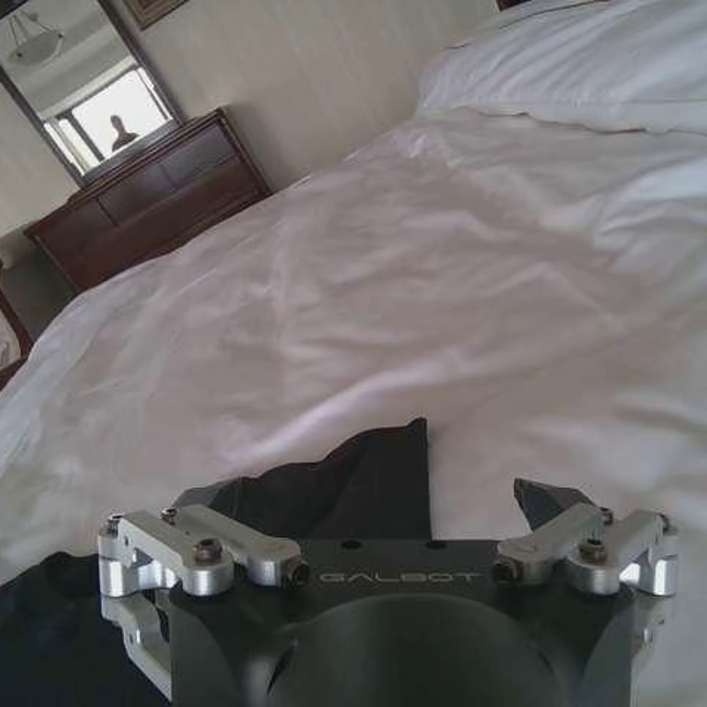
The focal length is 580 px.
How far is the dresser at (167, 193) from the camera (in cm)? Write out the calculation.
Physical size ≈ 112.0 cm
Opposite edges: (51, 259), (243, 150)
Size in the image = √((243 − 51)² + (259 − 150)²) = 221 px
Distance = focal length × physical size ÷ size in the image = 580 × 112.0 ÷ 221 = 293.9 cm
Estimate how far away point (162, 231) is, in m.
2.933
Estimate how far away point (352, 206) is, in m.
0.874
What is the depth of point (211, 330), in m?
0.759
